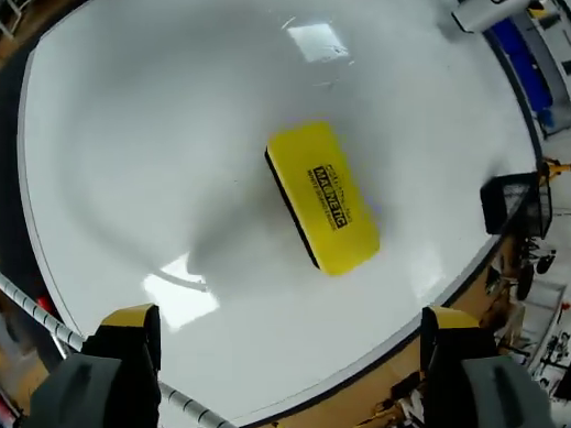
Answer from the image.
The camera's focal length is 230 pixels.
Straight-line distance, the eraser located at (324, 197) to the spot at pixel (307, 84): one hundred eight millimetres.
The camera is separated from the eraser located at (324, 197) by one hundred fifty-seven millimetres.
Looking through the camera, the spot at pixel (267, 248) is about one hundred seventy-seven millimetres away.
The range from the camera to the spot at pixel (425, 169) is two hundred eight millimetres.
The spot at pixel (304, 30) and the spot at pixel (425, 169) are one hundred ninety-four millimetres apart.
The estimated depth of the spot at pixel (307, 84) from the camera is one hundred eighty-three millimetres.
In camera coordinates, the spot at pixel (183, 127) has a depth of one hundred sixty-three millimetres.
